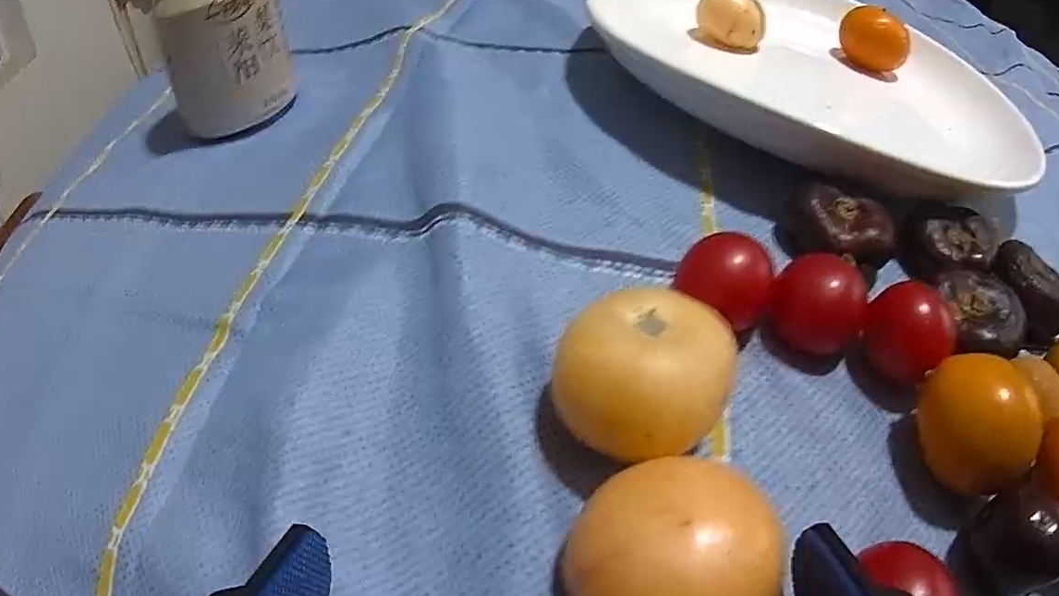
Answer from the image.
the pale yellow round fruit at (646, 362) width, estimated (inches) = 1.5
the pale yellow round fruit at (646, 362) observed depth (inches) = 4.7
